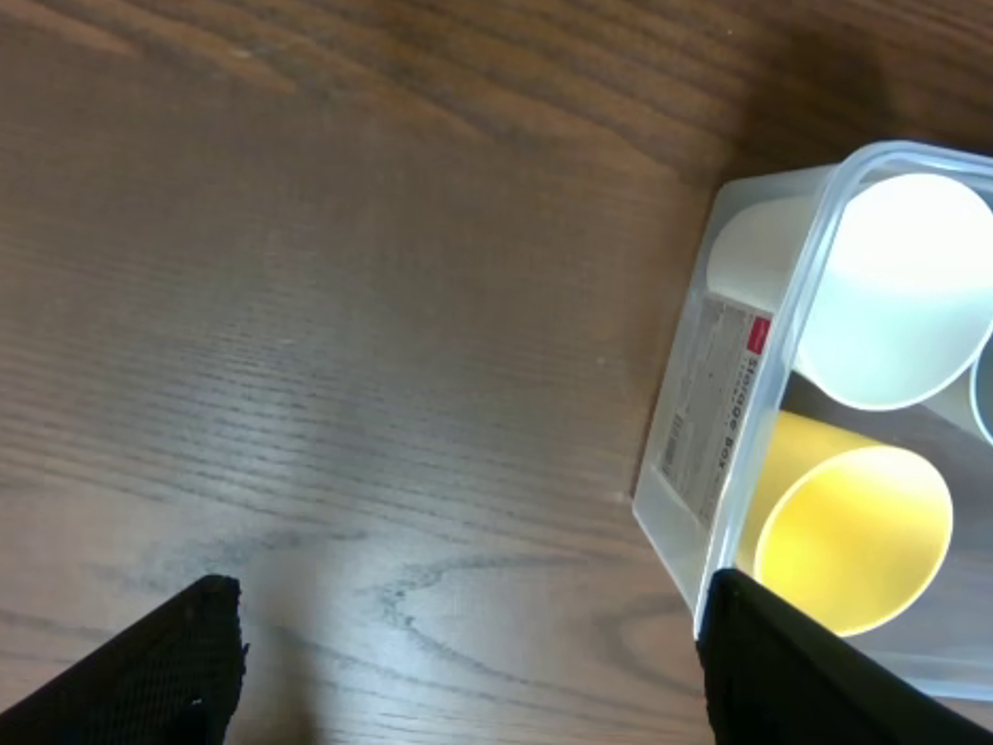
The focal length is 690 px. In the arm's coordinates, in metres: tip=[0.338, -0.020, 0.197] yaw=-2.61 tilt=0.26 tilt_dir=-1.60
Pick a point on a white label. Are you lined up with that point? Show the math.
White label: at (722, 361)
Spot straight below the gripper: (385, 331)
Offset right in the picture ~ 0.122 m
Offset up in the picture ~ -0.002 m
Picture right, in the arm's axes = (cos(yaw), sin(yaw)) = (cos(-2.61), sin(-2.61)) = (-0.862, -0.507)
Picture up, in the arm's axes = (-sin(yaw), cos(yaw)) = (0.507, -0.862)
Move = offset right * picture right + offset up * picture up = 0.122 * (-0.862, -0.507) + (-0.002) * (0.507, -0.862) = (-0.106, -0.060) m
New position = tip + move = (0.338, -0.020) + (-0.106, -0.060) = (0.232, -0.080) m
Length of the move = sqrt((-0.106)**2 + (-0.060)**2) = 0.122 m
Lined up (within 0.02 m)? 0.122 >= 0.02, so no
